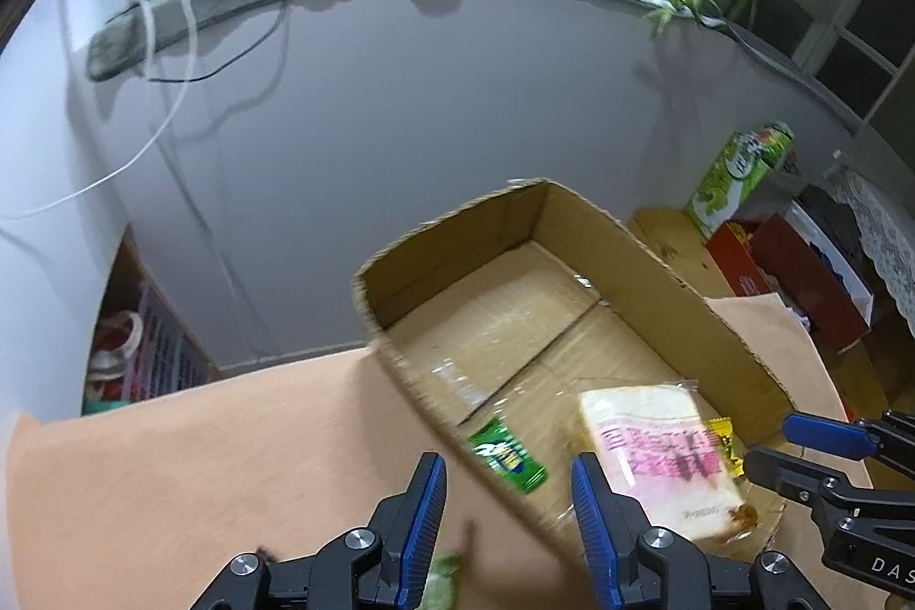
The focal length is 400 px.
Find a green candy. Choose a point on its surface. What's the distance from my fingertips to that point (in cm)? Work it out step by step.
Where the fingertips would meet: pixel (509, 463), depth ≈ 13.1 cm
Green candy: pixel (511, 455), depth ≈ 22.1 cm
Forward = object depth − fingertip depth = 22.1 − 13.1 = 9.0 cm
Right of the fingertips ≈ 0.1 cm
Down from the fingertips ≈ 1.9 cm
Total distance = √(forward² + right² + down²) = √(9.0² + 0.1² + 1.9²) = 9.2 cm
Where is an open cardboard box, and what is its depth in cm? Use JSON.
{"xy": [646, 268], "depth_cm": 25.3}
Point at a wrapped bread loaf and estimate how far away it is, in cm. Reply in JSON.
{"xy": [653, 449], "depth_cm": 18.4}
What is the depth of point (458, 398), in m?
0.230
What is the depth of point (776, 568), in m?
0.061
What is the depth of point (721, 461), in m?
0.190
